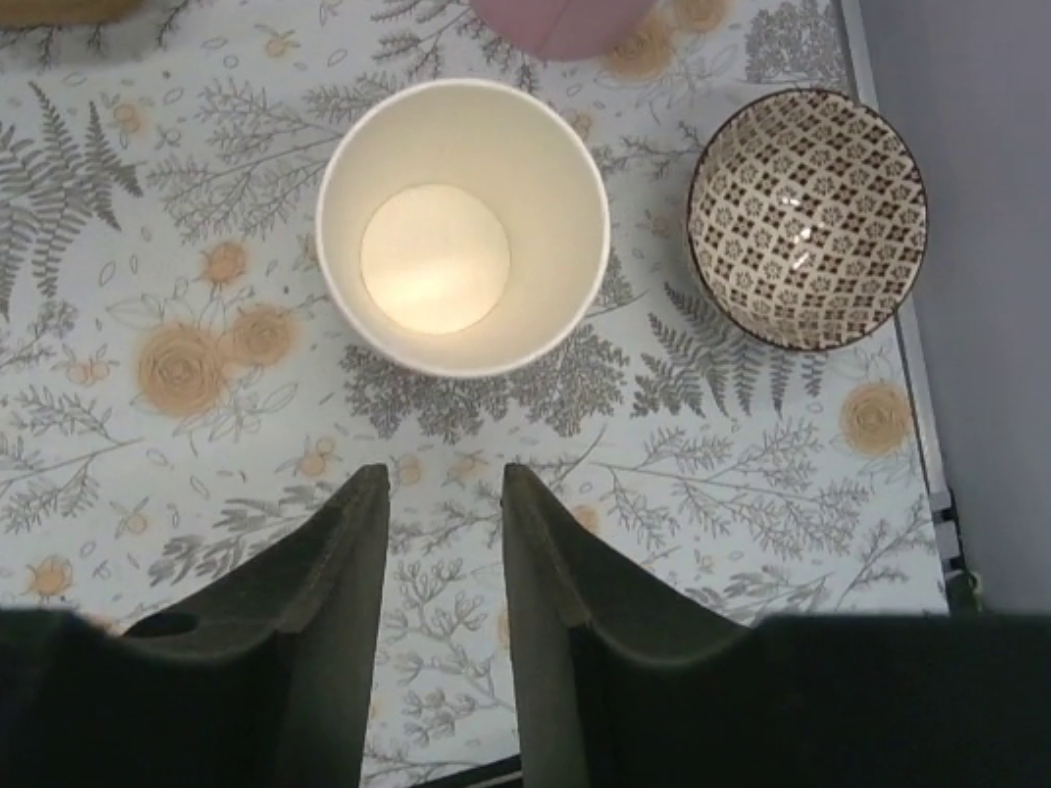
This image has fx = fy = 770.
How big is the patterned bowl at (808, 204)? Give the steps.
True size ≈ 11.6 cm
Edges: (807, 91), (807, 349)
Size in pixels = 349 - 91 = 258 px
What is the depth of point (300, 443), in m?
0.379
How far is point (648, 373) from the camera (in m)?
0.400
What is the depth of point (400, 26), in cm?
37.6
